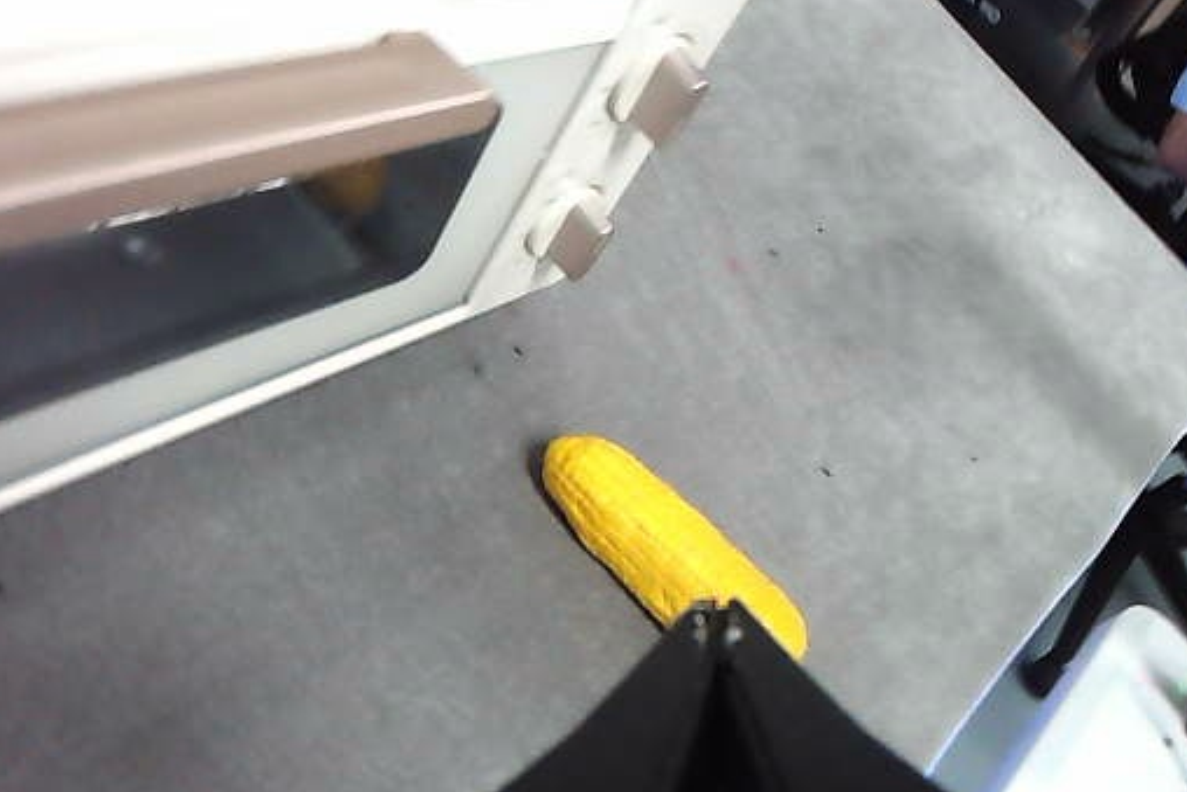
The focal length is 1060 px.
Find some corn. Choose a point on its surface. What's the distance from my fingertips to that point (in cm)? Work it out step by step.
Where the fingertips would meet: pixel (724, 676), depth ≈ 12.3 cm
Corn: pixel (664, 550), depth ≈ 41.8 cm
Forward = object depth − fingertip depth = 41.8 − 12.3 = 29.5 cm
Right of the fingertips ≈ -2.1 cm
Down from the fingertips ≈ 2.1 cm
Distance = √(forward² + right² + down²) = √(29.5² + (-2.1)² + 2.1²) = 29.6 cm
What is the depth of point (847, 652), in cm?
48.1
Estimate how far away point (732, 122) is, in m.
0.674
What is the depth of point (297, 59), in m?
0.231
